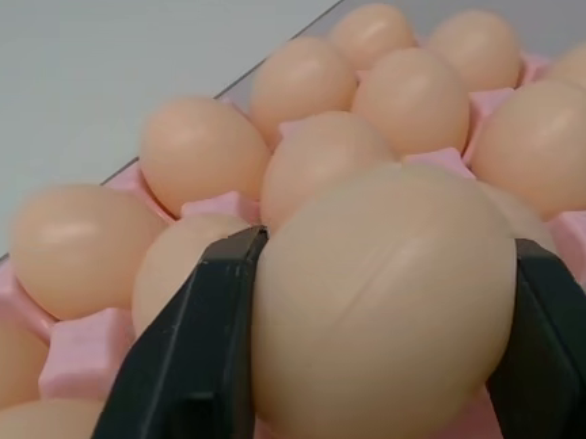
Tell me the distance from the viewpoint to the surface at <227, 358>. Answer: approx. 6.2 centimetres
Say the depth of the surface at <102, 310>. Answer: approx. 12.3 centimetres
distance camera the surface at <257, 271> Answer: approx. 8.1 centimetres
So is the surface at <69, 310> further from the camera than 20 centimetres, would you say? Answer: nope
